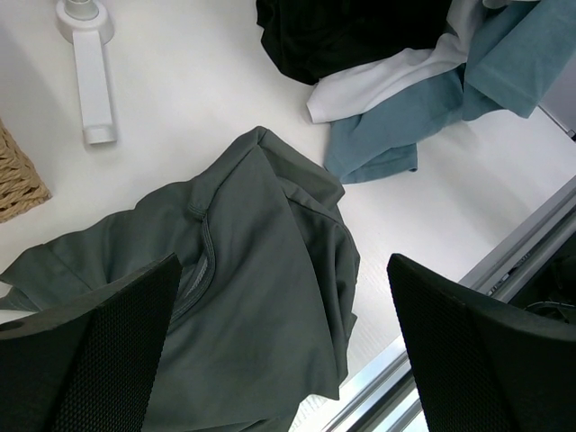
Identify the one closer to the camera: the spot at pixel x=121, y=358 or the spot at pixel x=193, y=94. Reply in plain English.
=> The spot at pixel x=121, y=358.
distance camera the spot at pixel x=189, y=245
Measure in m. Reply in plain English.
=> Approximately 0.326 m.
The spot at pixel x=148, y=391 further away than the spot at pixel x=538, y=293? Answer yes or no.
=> no
